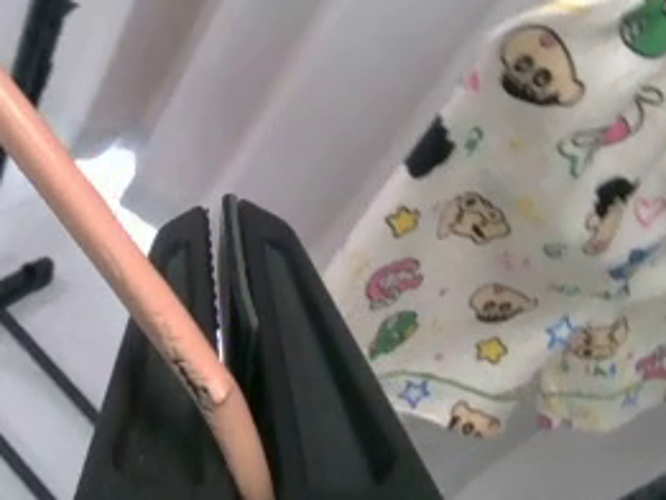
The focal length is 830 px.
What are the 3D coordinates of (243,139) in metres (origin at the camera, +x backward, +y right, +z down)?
(-1.276, -0.140, -0.172)

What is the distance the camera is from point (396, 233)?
53.0 cm

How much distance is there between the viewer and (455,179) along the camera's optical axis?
51.4 cm

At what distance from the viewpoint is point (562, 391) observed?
729 mm

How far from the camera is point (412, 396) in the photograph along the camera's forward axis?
0.685 meters

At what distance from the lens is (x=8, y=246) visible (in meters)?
1.296

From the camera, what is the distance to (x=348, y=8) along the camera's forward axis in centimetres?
109.6

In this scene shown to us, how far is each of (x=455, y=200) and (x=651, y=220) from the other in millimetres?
124

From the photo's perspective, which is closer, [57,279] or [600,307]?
[600,307]

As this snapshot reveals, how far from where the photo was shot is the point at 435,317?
24.88 inches

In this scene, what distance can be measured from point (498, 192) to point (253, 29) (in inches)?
29.41

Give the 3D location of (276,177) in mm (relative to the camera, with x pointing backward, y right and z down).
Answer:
(-1253, -87, -110)

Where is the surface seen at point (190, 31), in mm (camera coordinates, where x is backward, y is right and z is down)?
(-1273, -223, -343)

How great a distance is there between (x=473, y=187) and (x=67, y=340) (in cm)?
89.1

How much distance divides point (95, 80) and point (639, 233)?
1.027 metres

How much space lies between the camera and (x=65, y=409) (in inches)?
46.18

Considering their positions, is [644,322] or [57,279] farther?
[57,279]

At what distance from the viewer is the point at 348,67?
1.124 meters

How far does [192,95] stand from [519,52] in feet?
2.992

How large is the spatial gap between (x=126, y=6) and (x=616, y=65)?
0.970 m
